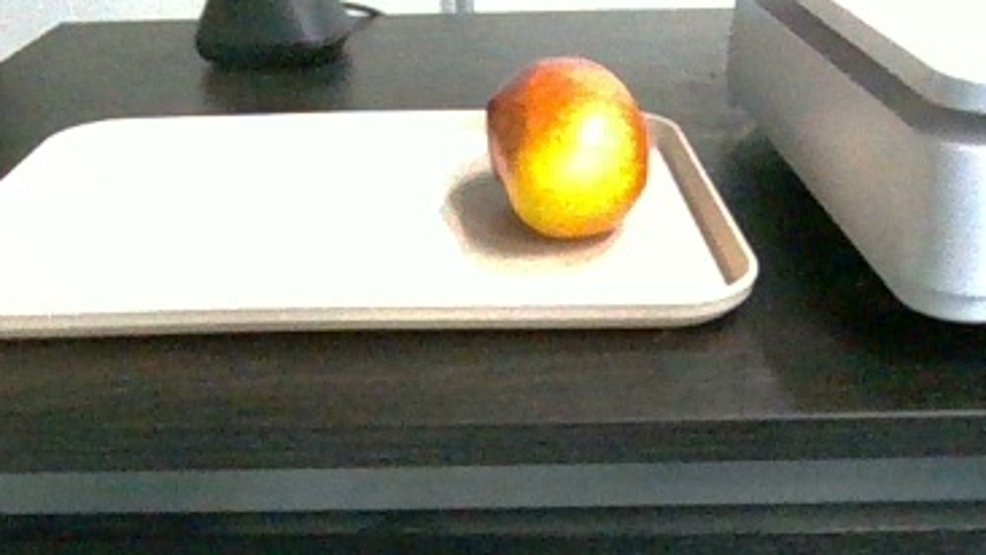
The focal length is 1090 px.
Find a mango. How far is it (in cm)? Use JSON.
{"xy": [569, 149], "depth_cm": 40.7}
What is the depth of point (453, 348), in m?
0.366
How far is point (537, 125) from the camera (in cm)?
41.6
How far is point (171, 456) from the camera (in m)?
0.331
